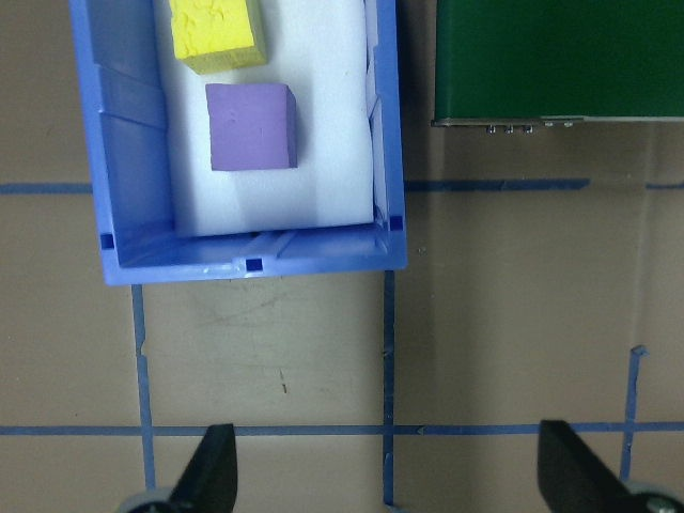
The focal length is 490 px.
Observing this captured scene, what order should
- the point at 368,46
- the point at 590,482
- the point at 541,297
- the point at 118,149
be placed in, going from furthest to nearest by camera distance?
the point at 541,297, the point at 368,46, the point at 118,149, the point at 590,482

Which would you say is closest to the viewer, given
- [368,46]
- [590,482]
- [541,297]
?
[590,482]

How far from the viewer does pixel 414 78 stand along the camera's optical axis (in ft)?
1.445

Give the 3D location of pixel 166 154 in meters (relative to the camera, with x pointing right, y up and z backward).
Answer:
(-0.152, 0.087, -0.418)

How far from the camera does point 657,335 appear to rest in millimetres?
479

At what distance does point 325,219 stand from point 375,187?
2.06 inches

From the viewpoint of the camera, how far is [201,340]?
488 mm

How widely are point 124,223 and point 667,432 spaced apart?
54.1cm

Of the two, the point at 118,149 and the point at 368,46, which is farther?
the point at 368,46

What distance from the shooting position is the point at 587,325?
0.479 m

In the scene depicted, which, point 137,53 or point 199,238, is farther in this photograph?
point 199,238

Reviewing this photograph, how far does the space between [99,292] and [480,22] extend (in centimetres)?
41.5

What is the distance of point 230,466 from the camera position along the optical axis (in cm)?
13.5

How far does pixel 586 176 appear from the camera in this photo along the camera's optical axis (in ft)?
1.489

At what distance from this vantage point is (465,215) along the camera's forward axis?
18.17 inches

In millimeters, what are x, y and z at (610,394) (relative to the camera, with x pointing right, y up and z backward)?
(263, -137, -491)

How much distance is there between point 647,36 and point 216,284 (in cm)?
41.6

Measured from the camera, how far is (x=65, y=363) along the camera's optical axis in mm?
494

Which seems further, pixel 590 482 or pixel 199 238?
pixel 199 238

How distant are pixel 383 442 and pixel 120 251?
0.319 metres

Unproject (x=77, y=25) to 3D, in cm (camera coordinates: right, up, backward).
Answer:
(-16.9, 14.6, -31.0)

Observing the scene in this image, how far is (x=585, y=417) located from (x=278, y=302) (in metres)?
0.327

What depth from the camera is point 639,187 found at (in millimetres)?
455
